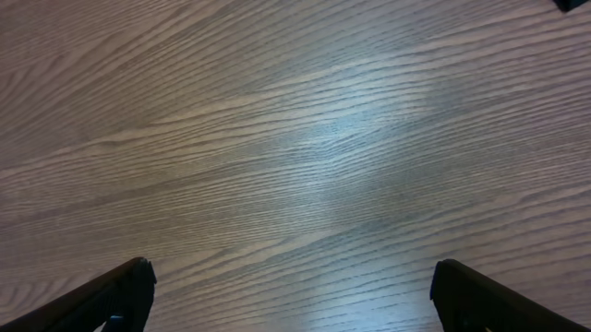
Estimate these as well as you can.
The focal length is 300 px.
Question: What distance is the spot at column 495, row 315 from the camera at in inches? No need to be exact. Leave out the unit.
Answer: 3

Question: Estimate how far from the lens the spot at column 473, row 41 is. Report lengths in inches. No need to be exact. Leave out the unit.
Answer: 11

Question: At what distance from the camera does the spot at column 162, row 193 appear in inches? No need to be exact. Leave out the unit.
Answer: 14

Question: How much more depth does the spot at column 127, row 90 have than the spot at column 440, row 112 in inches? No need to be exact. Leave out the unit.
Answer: 3

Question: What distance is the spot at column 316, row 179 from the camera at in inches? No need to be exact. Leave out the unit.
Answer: 12

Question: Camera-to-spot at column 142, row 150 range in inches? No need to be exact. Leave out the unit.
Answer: 14

